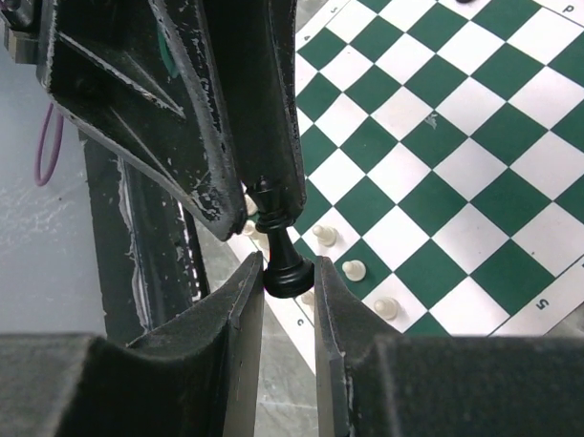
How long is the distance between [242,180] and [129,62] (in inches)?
2.06

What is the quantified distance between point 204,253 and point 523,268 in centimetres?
26.5

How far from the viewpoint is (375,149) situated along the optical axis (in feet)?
1.108

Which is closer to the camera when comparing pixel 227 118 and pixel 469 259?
pixel 227 118

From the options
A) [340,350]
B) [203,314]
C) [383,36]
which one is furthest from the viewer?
[383,36]

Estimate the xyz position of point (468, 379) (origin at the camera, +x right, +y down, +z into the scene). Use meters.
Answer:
(0.013, 0.012, 0.031)

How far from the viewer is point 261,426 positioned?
32.1 centimetres

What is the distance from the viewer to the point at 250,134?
127mm

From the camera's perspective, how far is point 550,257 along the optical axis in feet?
0.855

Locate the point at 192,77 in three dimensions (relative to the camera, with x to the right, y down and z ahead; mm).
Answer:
(-27, -39, 114)

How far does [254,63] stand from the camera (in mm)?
124

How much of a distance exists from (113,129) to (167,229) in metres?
0.288

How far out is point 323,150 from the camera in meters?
0.359

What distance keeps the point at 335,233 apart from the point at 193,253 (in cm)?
14.5

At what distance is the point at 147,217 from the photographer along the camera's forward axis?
1.422ft

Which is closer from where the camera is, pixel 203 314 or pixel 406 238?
pixel 203 314

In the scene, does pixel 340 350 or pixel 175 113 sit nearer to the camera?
pixel 340 350

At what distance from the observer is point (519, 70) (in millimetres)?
301

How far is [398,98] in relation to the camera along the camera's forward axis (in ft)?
1.116

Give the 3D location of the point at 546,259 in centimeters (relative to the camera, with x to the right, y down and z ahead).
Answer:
(16.4, 2.6, 26.2)

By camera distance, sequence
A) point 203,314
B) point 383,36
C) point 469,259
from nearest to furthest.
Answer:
point 203,314, point 469,259, point 383,36

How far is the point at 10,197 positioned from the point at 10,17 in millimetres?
513

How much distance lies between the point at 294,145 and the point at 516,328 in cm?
21.2
